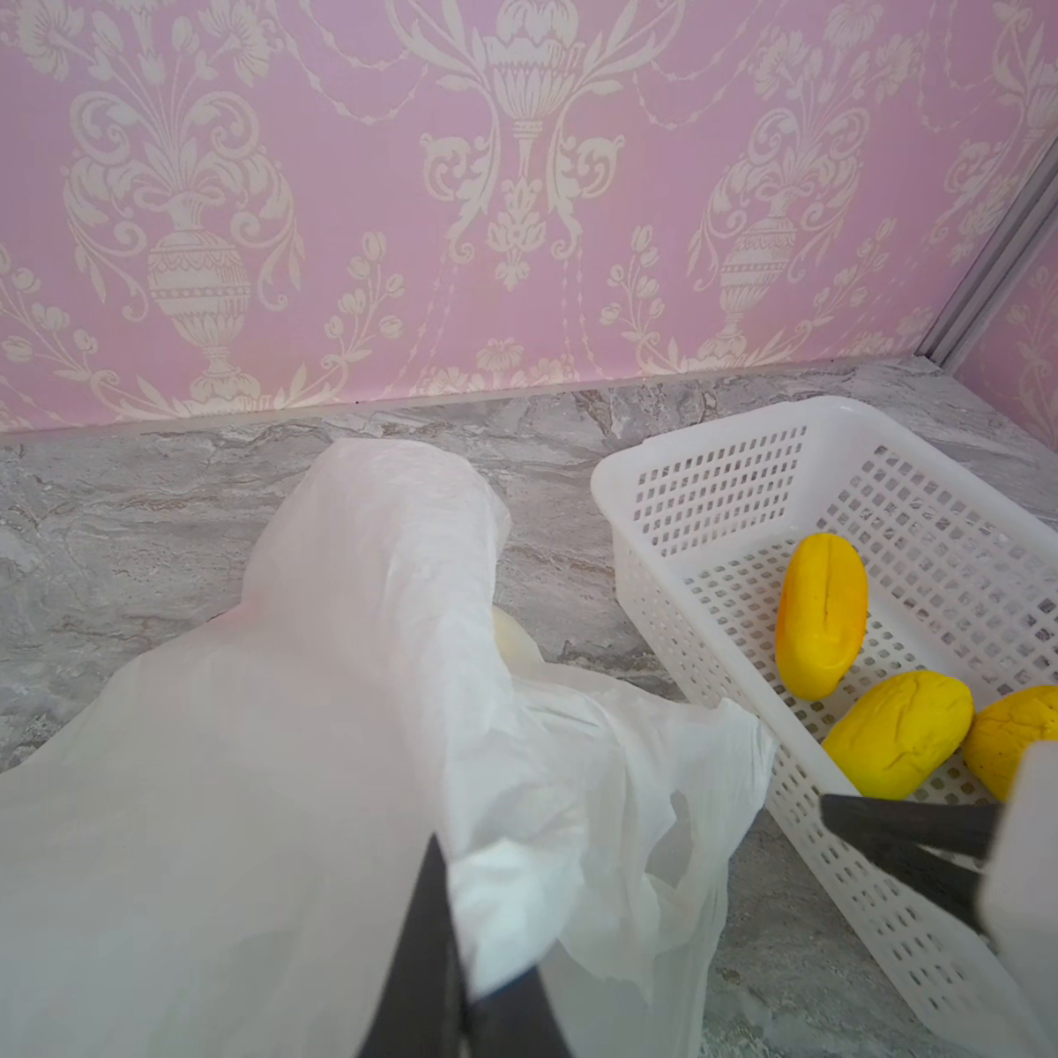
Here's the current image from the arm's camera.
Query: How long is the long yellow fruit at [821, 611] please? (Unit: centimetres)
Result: Roughly 12.1 centimetres
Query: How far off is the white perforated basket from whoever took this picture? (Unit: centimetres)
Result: Roughly 39.8 centimetres
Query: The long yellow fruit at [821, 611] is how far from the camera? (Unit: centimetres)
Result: Roughly 39.3 centimetres
